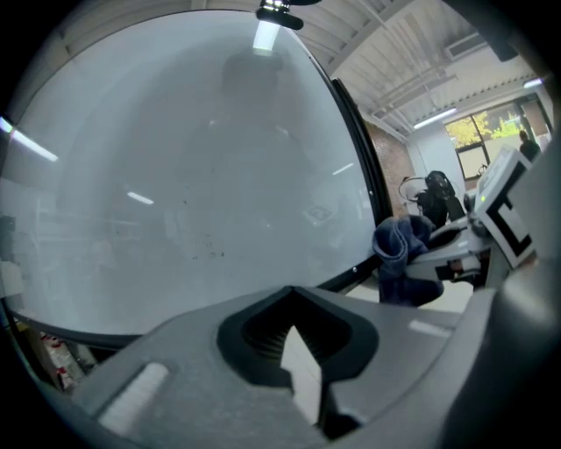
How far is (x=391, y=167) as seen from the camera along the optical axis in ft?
5.811

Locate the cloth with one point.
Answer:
(399, 255)

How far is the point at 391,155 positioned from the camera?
1839 mm

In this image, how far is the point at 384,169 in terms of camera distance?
1.695 metres

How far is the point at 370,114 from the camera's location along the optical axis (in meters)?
1.628

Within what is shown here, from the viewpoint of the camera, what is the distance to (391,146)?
1888mm
